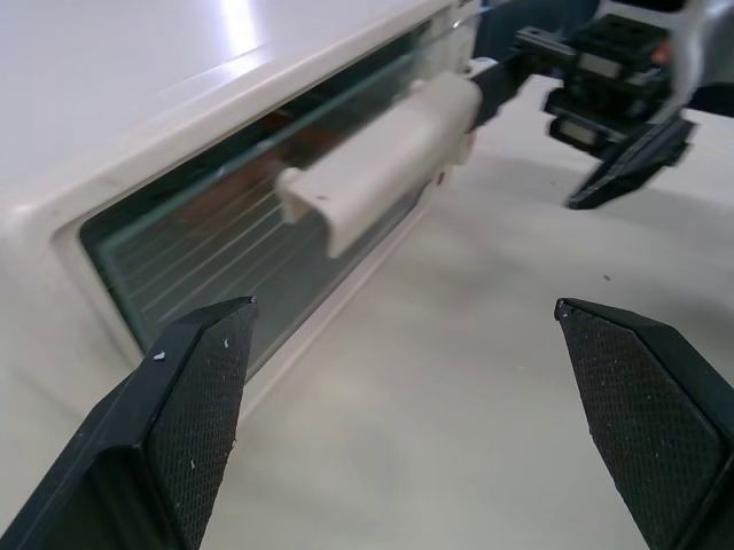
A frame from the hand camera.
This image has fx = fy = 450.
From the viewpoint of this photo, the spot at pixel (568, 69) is 23 centimeters away.
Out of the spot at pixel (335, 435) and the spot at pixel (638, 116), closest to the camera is the spot at pixel (638, 116).
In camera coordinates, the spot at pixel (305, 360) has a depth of 30 centimeters.
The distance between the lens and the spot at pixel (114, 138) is 14 centimeters.
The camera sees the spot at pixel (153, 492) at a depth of 6 centimeters.
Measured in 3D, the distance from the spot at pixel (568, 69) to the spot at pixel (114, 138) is 21 centimeters.
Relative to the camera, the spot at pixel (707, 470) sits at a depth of 6 centimeters.
